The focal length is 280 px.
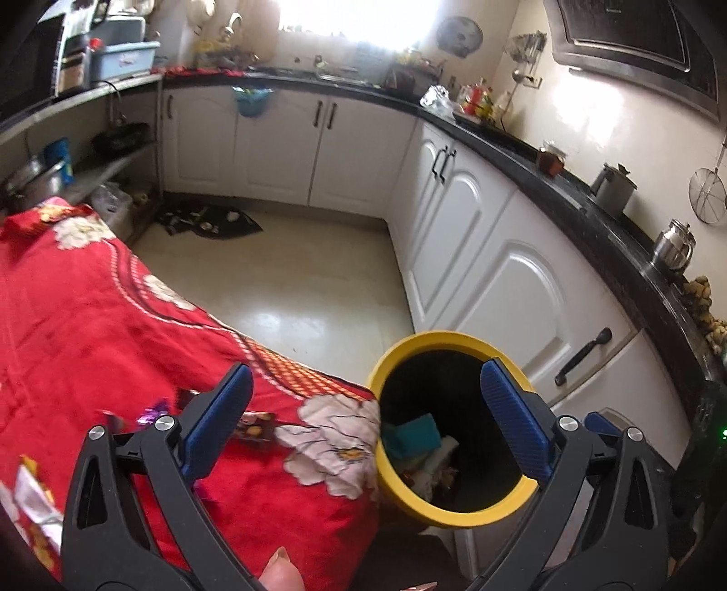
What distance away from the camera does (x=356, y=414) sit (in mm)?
222

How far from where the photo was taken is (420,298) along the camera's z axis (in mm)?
944

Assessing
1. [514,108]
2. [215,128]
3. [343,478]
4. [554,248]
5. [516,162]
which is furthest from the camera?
[514,108]

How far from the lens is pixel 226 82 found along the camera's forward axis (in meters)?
0.876

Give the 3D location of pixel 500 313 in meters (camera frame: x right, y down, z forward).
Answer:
(0.284, 0.049, 0.531)

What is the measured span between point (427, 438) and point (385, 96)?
131.8 cm

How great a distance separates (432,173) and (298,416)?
0.949m

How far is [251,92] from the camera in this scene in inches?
34.05

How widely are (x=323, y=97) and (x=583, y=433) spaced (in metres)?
1.317

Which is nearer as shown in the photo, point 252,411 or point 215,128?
point 252,411

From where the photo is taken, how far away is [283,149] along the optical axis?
116.5cm

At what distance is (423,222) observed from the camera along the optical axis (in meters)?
0.988

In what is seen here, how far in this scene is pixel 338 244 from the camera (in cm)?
138.6

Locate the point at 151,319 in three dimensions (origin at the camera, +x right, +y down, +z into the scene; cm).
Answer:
(-21.0, 3.0, 21.7)

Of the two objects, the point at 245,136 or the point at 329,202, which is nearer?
the point at 245,136

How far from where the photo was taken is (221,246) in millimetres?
1154

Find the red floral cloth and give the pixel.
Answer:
(114, 328)

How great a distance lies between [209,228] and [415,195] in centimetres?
97.6
